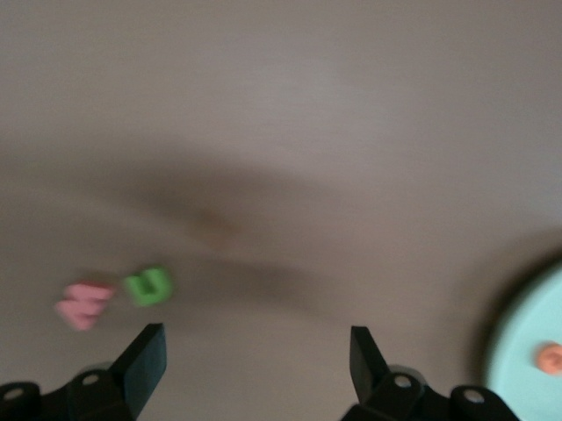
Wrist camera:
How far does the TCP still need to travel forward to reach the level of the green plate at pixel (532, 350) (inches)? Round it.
About 4 inches.
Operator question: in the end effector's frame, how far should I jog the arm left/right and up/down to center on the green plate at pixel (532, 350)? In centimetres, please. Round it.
Right by 21 centimetres, down by 6 centimetres.
